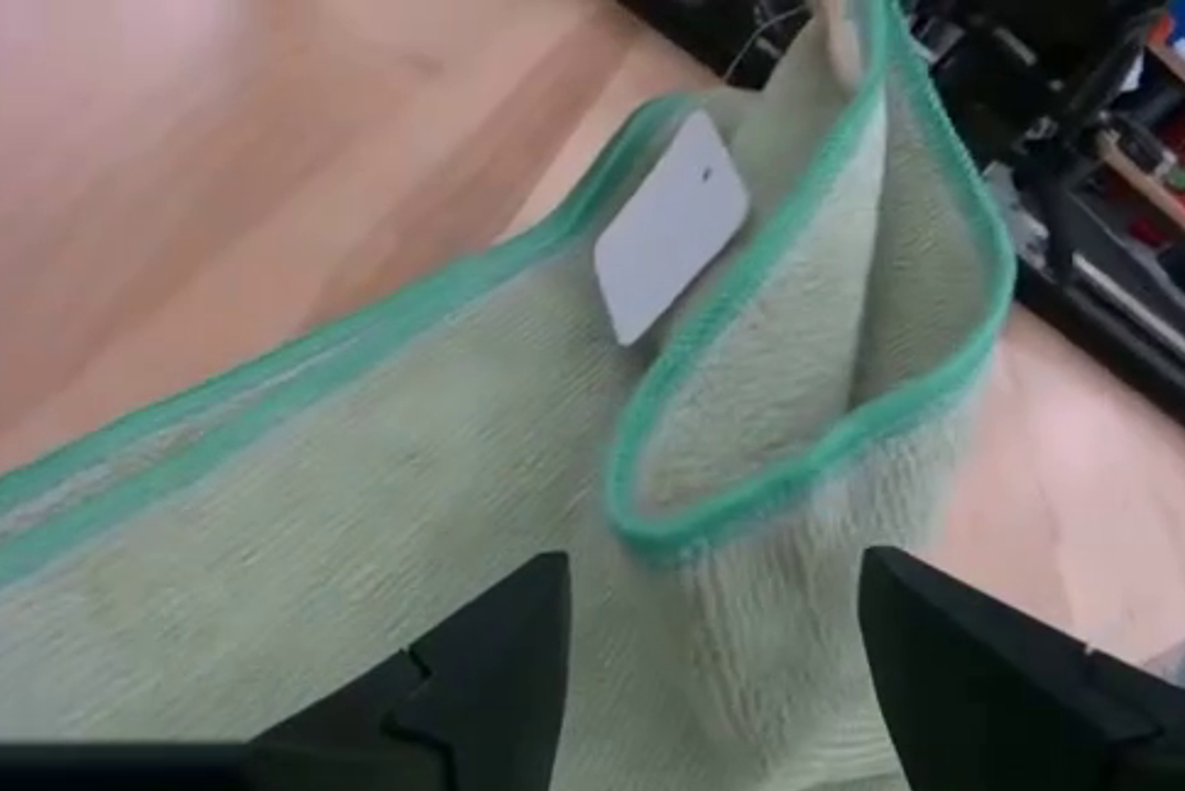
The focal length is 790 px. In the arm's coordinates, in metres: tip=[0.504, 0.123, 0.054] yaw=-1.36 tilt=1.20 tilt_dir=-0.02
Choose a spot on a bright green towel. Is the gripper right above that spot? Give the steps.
Bright green towel: pixel (170, 584)
Where the gripper would land: (529, 745)
Offset right in the picture ≈ -0.066 m
Offset up in the picture ≈ 0.010 m
Picture right, in the arm's axes = (cos(yaw), sin(yaw)) = (cos(-1.36), sin(-1.36)) = (0.209, -0.978)
Picture up, in the arm's axes = (-sin(yaw), cos(yaw)) = (0.978, 0.209)
Move = offset right × picture right + offset up × picture up = -0.066 × (0.209, -0.978) + 0.010 × (0.978, 0.209) = (-0.004, 0.067) m
Target = tip + move = (0.504, 0.123) + (-0.004, 0.067) = (0.500, 0.190) m
Length of the move = √((-0.004)² + 0.067²) = 0.067 m
Lined up (within 0.02 m)? 0.067 ≥ 0.02, so no
